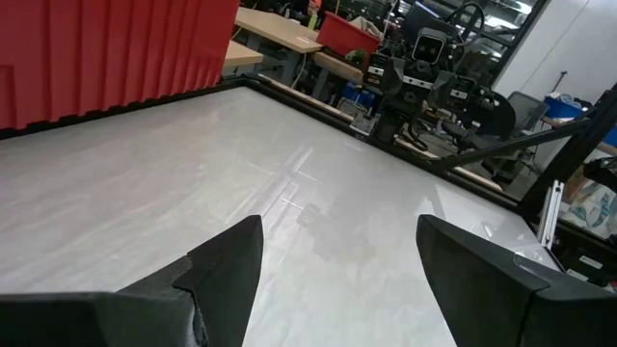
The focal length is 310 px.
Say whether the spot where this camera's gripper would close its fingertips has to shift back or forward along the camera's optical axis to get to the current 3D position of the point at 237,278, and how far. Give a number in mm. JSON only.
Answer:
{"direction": "back", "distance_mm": 29}

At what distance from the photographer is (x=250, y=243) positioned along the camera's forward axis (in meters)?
0.090

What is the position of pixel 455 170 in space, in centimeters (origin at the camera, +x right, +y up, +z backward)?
(37.1, 1.7, -79.9)

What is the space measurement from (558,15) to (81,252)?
174.16 inches

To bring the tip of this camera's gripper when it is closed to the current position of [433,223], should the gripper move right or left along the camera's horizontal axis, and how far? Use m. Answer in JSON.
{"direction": "right", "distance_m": 0.028}

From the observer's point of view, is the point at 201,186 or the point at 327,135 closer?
the point at 201,186

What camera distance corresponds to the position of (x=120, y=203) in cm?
30.9

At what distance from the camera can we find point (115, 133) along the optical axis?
0.409 metres

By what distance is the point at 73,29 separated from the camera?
12.72 inches

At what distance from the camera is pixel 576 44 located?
3.232 metres

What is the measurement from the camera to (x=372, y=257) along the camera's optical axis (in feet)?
1.305

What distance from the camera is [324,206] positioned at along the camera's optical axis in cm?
45.9

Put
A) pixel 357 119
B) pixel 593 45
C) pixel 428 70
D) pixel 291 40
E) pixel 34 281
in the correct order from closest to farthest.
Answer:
pixel 34 281 → pixel 428 70 → pixel 357 119 → pixel 291 40 → pixel 593 45

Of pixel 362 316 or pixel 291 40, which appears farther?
pixel 291 40

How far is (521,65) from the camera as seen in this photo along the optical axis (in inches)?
135.45

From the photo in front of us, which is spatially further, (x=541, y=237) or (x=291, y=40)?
(x=291, y=40)

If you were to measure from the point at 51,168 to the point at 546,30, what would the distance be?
14.274 feet

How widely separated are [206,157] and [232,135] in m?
0.102

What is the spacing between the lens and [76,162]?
336 mm

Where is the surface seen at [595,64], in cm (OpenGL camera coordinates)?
(295.4, 117.3, -321.5)

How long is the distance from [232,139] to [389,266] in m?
0.322

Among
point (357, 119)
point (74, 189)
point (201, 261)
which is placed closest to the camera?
point (201, 261)

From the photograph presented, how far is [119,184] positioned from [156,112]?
212mm

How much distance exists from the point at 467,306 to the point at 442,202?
61.9cm

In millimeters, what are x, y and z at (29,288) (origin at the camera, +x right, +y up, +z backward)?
(-192, -76, -210)

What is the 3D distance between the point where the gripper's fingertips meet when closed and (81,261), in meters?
0.236

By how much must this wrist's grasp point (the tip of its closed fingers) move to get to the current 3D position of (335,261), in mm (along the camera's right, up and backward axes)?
(19, -80, -255)
